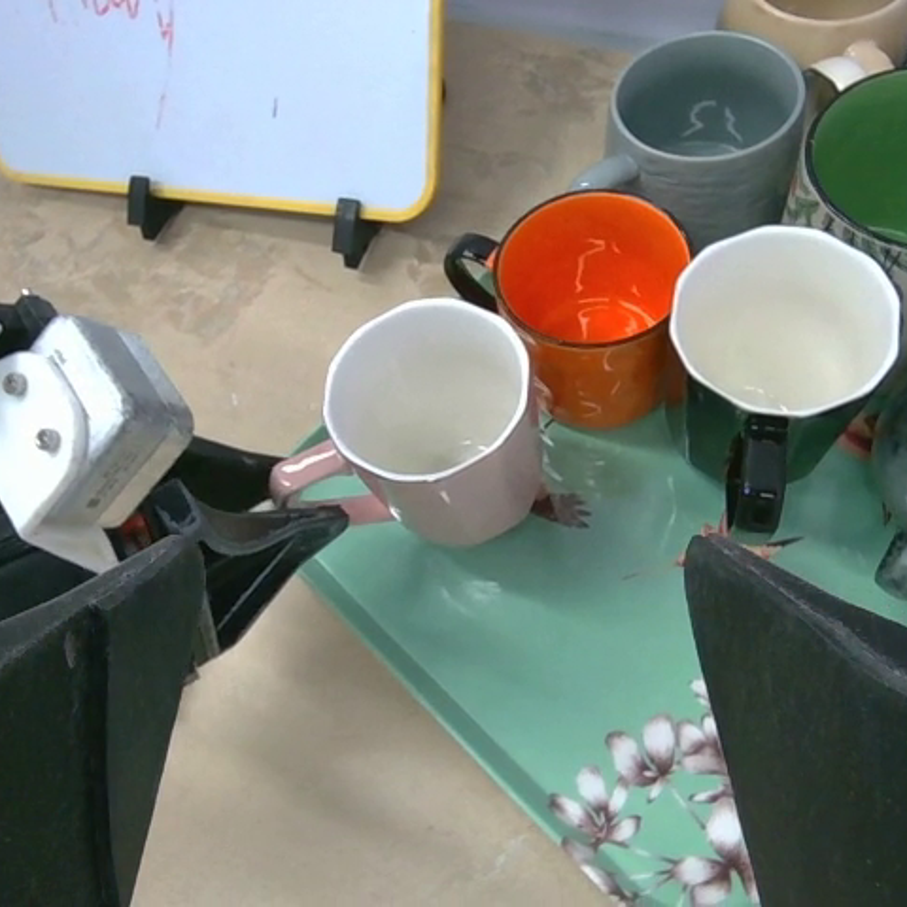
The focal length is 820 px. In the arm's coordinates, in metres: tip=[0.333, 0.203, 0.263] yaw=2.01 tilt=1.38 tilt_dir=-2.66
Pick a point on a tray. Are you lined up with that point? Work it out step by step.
Tray: pixel (528, 632)
Spot straight below the gripper: (556, 749)
Error right in the picture: about -0.010 m
Error up in the picture: about 0.054 m
Picture right, in the arm's axes = (cos(yaw), sin(yaw)) = (cos(2.01), sin(2.01)) = (-0.425, 0.905)
Picture up, in the arm's axes = (-sin(yaw), cos(yaw)) = (-0.905, -0.425)
Move = error right * picture right + error up * picture up = -0.010 * (-0.425, 0.905) + 0.054 * (-0.905, -0.425) = (-0.045, -0.032) m
Goal = tip + move = (0.333, 0.203) + (-0.045, -0.032) = (0.288, 0.171) m
Distance to move = sqrt((-0.045)^2 + (-0.032)^2) = 0.055 m
Lined up (within 0.02 m)? 0.055 >= 0.02, so no
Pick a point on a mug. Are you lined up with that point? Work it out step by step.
Mug: pixel (433, 433)
Spot straight below the gripper: (556, 749)
Error right in the picture: about -0.039 m
Error up in the picture: about 0.121 m
Picture right, in the arm's axes = (cos(yaw), sin(yaw)) = (cos(2.01), sin(2.01)) = (-0.425, 0.905)
Picture up, in the arm's axes = (-sin(yaw), cos(yaw)) = (-0.905, -0.425)
Move = error right * picture right + error up * picture up = -0.039 * (-0.425, 0.905) + 0.121 * (-0.905, -0.425) = (-0.093, -0.087) m
Goal = tip + move = (0.333, 0.203) + (-0.093, -0.087) = (0.240, 0.116) m
Distance to move = sqrt((-0.093)^2 + (-0.087)^2) = 0.127 m
Lined up (within 0.02 m)? 0.127 >= 0.02, so no
